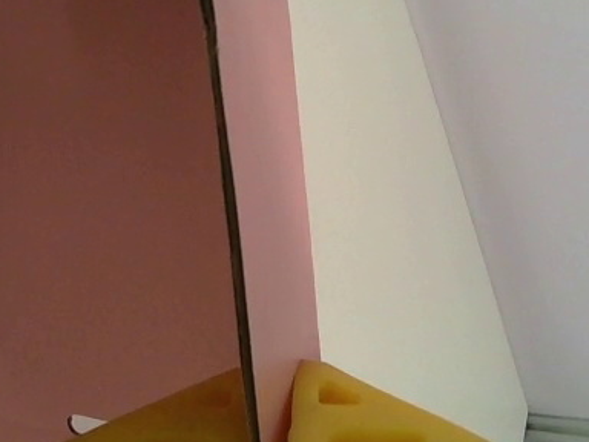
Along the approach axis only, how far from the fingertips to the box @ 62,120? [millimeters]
70 mm

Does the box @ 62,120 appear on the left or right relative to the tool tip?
left

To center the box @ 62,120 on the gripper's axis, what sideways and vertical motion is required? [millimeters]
47 mm left, then 22 mm up

